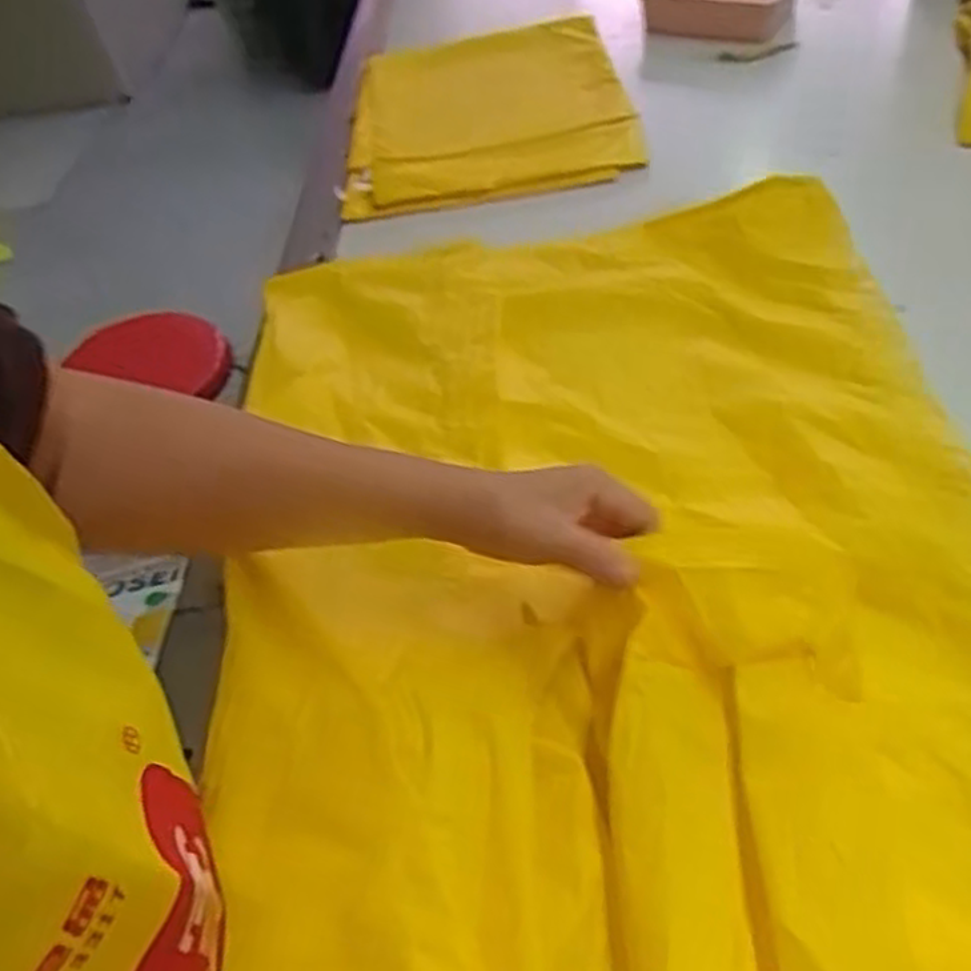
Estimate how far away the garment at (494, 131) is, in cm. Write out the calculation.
Edge pixels: (345, 168), (638, 116)
True span ≈ 31.1 cm
Span in pixels = sqrt((638 - 345)^2 + (168 - 116)^2) = 298 px
Focal length ≈ 910 px
Depth = focal length * true span / span in pixels = 910 * 31.1 / 298 = 95.0 cm
